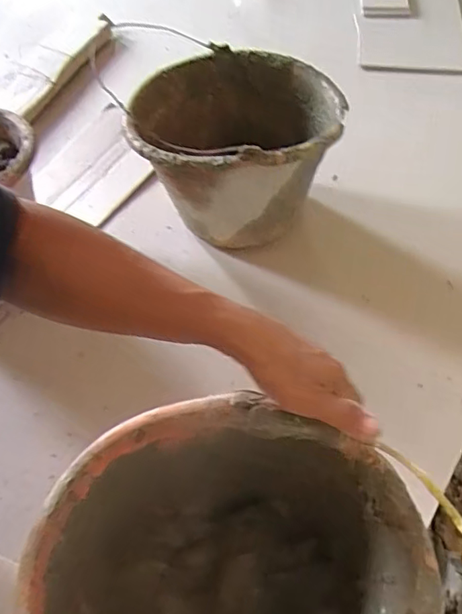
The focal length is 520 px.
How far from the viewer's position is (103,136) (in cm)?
95.1

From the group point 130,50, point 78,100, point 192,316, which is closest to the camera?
point 192,316

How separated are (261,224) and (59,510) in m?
0.460

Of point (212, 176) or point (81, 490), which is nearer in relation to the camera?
point (81, 490)

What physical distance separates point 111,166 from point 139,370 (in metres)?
0.438

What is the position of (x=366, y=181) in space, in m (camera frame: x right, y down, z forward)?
(0.274, -0.255, 1.029)

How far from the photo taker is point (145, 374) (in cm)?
67.4

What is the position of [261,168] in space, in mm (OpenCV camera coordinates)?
(37, -169, 626)

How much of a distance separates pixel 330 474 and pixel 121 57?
45.53 inches

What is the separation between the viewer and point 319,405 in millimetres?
387

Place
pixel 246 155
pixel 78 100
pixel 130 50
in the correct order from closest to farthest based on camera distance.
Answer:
pixel 246 155 < pixel 78 100 < pixel 130 50

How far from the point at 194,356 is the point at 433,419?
0.303 m

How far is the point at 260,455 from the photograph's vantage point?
0.506 meters

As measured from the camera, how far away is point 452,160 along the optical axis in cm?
96.9

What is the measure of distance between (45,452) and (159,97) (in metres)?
0.499

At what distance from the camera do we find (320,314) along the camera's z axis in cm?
71.1

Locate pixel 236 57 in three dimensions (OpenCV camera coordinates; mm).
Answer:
(9, -376, 765)

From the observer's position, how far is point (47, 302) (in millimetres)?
399

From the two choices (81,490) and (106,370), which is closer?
(81,490)

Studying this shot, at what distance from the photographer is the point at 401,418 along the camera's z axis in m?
0.632

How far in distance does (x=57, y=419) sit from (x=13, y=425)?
0.053 meters

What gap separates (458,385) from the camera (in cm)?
64.9

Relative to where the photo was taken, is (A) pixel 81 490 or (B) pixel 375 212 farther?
(B) pixel 375 212
